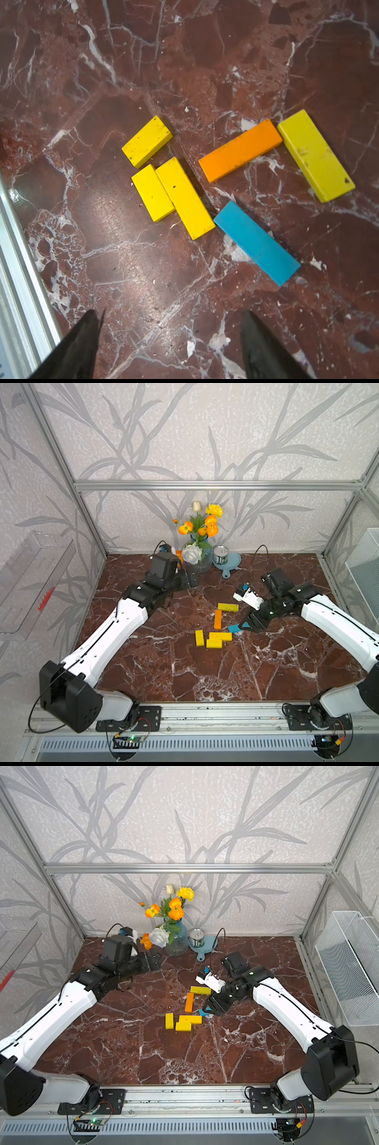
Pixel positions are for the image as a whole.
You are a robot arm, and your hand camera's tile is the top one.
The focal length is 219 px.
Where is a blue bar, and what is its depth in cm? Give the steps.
Position in the image: (255, 244)
Edge pixels: (246, 253), (266, 232)
Size in pixels = √((266 − 246)² + (253 − 232)²) = 29 px
True size ≈ 2.9 cm
Distance = focal length × true size ÷ size in pixels = 219 × 2.9 ÷ 29 = 21.9 cm
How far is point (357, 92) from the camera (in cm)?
23.2
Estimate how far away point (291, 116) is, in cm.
23.4
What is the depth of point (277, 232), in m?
0.237
